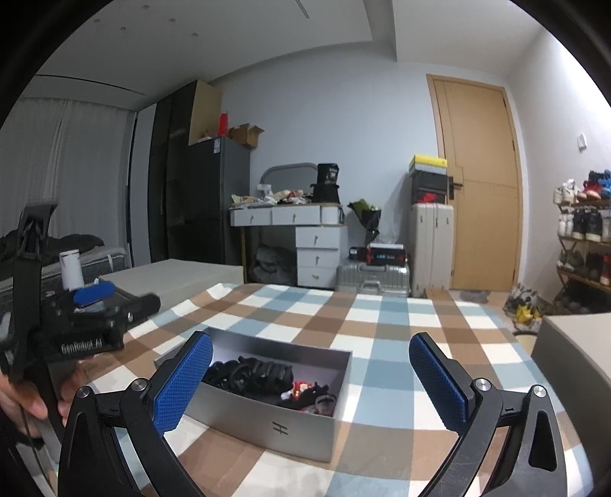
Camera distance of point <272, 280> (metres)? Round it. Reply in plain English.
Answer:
The camera is separated from point <272, 280> by 2.02m.
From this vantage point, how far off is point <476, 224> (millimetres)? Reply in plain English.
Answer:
The range from the camera to point <476, 224> is 1747mm.
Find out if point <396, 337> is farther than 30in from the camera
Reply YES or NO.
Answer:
NO
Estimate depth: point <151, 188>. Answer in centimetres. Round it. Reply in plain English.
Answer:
The z-distance from the camera to point <151, 188> is 230cm.
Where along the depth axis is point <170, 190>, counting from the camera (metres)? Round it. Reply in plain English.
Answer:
The estimated depth of point <170, 190> from the camera is 2.19m.
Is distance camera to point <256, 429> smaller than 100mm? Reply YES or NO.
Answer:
NO
